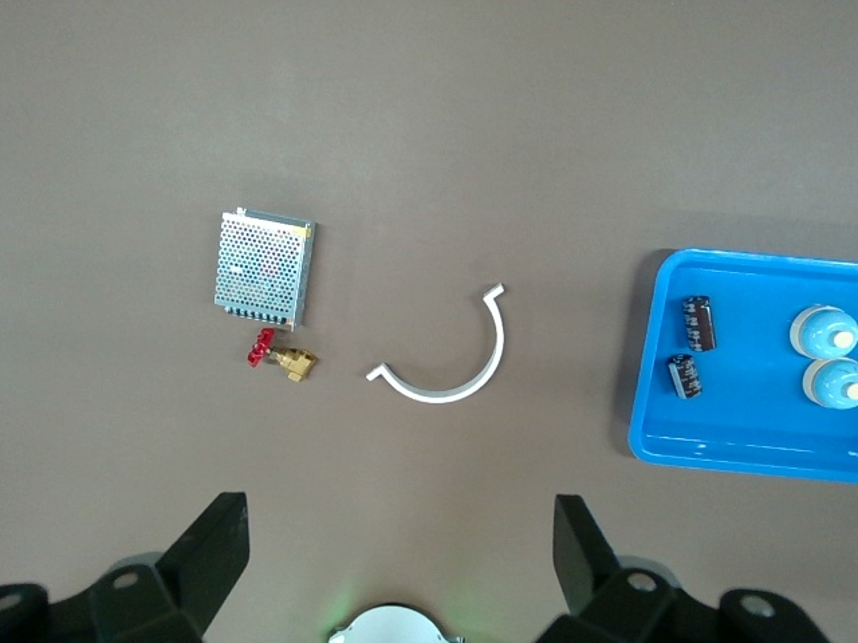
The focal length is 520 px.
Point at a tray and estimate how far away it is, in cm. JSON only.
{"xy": [752, 422], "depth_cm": 64.7}
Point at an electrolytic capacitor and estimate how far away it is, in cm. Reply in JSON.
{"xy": [695, 307], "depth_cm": 59.6}
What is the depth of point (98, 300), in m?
0.661
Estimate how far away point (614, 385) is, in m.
0.648
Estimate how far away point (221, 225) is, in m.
0.632
